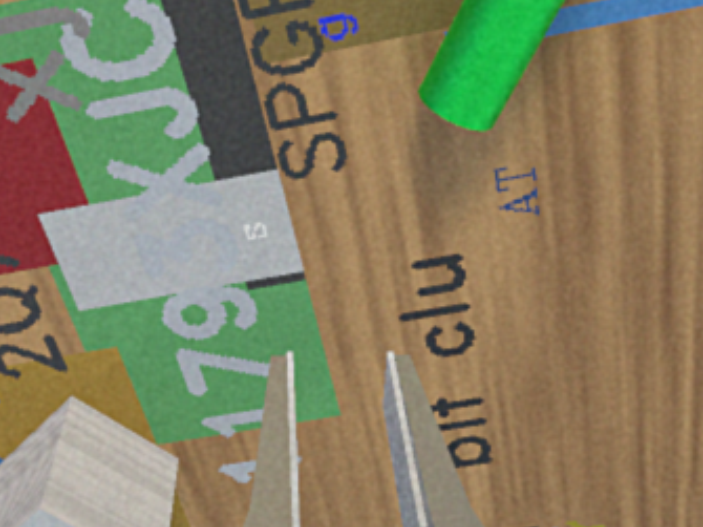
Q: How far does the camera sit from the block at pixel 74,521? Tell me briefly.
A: Along the camera's viewing axis, the block at pixel 74,521 is 7.1 inches out.
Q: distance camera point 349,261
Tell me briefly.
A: The estimated depth of point 349,261 from the camera is 7.1 inches.
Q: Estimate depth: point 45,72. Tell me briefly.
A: Point 45,72 has a depth from the camera of 6.0 inches.
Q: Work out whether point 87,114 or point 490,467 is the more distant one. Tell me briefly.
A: Of the pair point 87,114 and point 490,467, the one farther out is point 490,467.
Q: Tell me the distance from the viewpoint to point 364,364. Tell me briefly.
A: The estimated depth of point 364,364 from the camera is 7.8 inches.
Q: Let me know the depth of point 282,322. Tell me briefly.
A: Point 282,322 appears at a camera distance of 7.5 inches.
